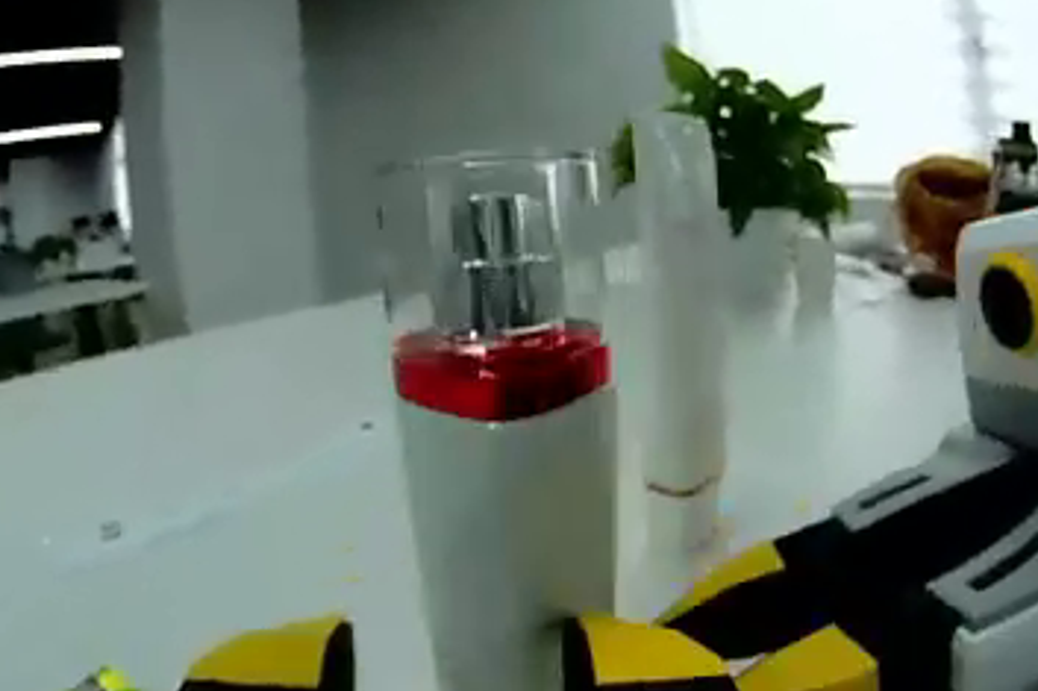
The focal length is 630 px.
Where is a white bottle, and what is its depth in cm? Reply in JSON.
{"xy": [492, 269], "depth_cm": 10.8}
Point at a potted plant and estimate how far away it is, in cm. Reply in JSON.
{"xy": [768, 130], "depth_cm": 75.1}
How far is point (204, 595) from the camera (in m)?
0.245
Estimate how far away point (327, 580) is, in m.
0.257
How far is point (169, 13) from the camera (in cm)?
224.1
